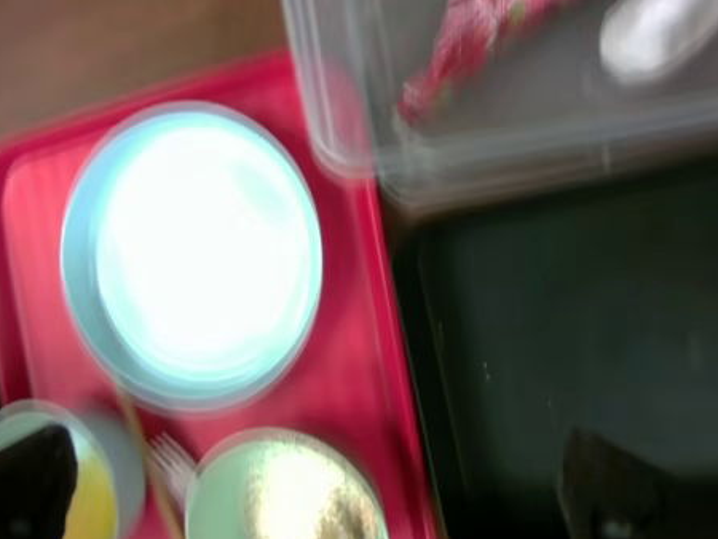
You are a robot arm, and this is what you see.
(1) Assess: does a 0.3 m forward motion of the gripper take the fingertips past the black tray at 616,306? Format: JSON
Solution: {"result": true}
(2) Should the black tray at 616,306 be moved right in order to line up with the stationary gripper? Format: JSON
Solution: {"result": false}
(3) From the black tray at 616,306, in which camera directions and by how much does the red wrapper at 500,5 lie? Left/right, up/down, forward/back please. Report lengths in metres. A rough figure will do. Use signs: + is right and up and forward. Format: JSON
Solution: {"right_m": -0.06, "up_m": 0.16, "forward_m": 0.00}
